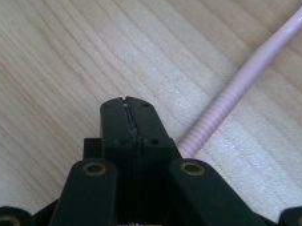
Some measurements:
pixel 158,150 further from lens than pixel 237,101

no

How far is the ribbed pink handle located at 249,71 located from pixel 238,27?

roughly 0.8 in

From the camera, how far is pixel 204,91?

roughly 5.1 in

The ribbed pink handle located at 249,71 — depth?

roughly 5.1 in

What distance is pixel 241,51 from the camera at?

roughly 5.2 in

